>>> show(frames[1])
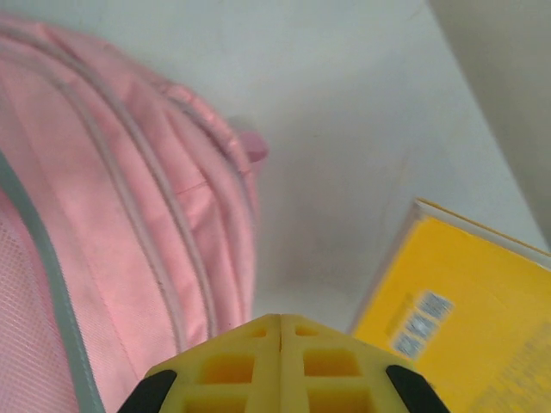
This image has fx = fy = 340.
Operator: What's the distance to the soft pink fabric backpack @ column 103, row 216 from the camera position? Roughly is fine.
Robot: Looks like 0.17 meters.
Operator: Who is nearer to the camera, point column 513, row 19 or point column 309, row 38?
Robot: That's point column 309, row 38.
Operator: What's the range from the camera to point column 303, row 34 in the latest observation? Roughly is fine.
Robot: Depth: 0.37 meters.
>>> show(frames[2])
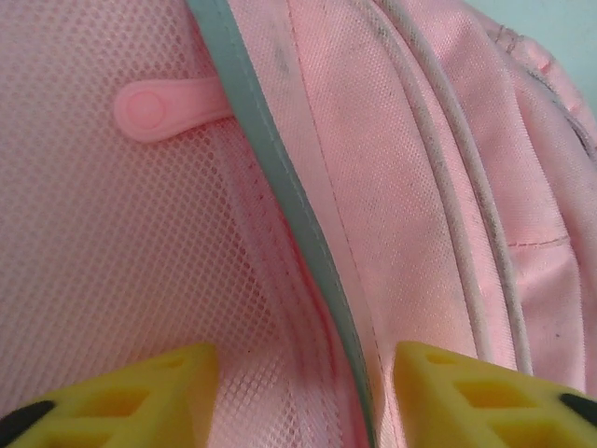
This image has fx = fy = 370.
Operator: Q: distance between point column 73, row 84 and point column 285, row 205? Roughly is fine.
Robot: Approximately 0.05 meters.
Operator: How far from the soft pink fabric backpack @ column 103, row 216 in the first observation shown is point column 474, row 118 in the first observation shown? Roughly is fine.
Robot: Close to 0.51 meters.
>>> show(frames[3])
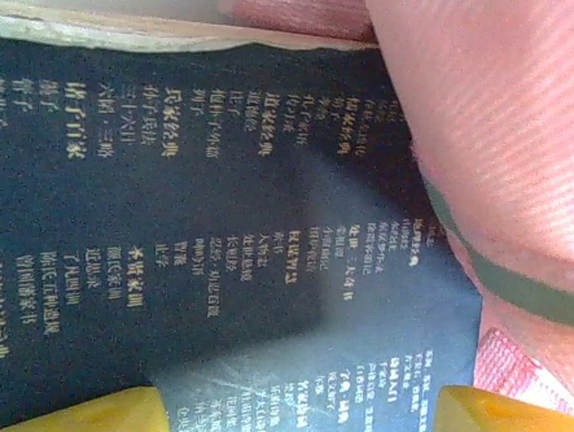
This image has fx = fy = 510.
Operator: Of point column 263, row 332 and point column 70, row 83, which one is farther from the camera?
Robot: Point column 263, row 332 is further away.
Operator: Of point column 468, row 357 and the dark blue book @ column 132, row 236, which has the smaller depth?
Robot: The dark blue book @ column 132, row 236 is in front.
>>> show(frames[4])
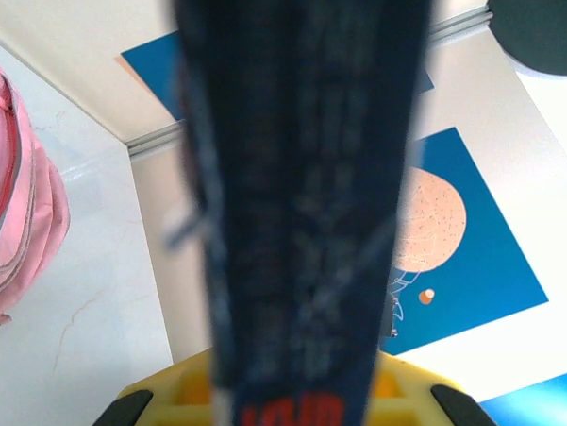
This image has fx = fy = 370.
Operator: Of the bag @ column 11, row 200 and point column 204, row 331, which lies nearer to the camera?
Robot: Pretty sure it's the bag @ column 11, row 200.
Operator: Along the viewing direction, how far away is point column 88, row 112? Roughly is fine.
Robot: The depth is 0.77 meters.
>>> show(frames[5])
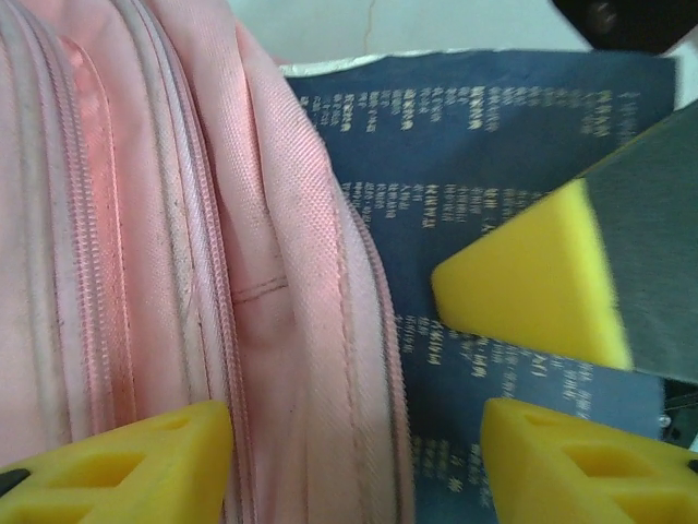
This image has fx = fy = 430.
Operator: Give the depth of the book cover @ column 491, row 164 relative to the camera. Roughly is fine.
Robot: That's 0.10 meters.
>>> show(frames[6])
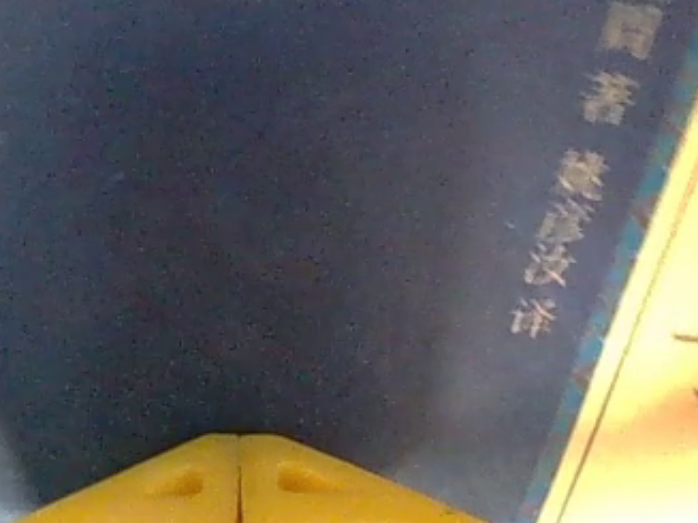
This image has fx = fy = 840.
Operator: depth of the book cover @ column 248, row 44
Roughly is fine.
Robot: 0.07 meters, roughly.
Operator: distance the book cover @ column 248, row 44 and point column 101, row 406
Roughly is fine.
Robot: Best guess: 0.04 meters.
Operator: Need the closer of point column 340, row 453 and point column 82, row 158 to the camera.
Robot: Point column 82, row 158, by the look of it.
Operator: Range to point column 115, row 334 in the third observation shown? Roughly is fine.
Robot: 0.09 meters.
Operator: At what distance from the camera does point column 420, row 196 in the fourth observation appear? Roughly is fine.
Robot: Close to 0.81 meters.
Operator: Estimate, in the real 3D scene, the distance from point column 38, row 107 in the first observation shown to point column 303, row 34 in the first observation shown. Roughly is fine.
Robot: Just about 0.29 meters.
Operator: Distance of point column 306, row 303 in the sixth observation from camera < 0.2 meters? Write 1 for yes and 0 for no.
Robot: 1
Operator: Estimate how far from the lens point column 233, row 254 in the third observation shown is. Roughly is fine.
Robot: Roughly 0.09 meters from the viewpoint.
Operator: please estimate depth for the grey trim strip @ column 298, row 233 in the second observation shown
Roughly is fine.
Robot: It's roughly 0.08 meters from the lens.
